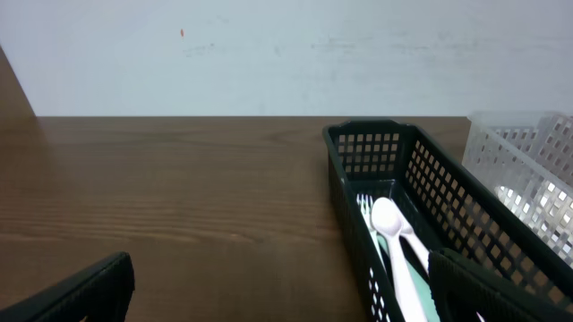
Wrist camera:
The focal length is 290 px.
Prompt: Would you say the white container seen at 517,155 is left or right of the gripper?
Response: Right.

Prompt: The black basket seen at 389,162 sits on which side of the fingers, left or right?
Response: Right.

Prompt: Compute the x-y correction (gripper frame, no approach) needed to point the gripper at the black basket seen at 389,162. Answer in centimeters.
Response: Right by 13.9 cm; down by 10.5 cm.

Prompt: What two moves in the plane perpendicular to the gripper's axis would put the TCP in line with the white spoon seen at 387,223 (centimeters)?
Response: Right by 10.8 cm; down by 12.8 cm.

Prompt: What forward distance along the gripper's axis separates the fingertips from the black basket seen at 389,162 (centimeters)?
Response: Roughly 28.9 cm.

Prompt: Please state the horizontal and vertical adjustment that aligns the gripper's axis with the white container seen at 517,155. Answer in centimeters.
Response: Right by 25.9 cm; down by 6.4 cm.

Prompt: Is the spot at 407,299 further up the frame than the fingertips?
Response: No.

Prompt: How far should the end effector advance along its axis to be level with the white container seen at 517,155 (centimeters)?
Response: Roughly 22.5 cm.

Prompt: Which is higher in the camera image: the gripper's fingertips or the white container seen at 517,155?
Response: The white container seen at 517,155.

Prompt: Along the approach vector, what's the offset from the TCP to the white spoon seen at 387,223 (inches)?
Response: Roughly 7.3 in.

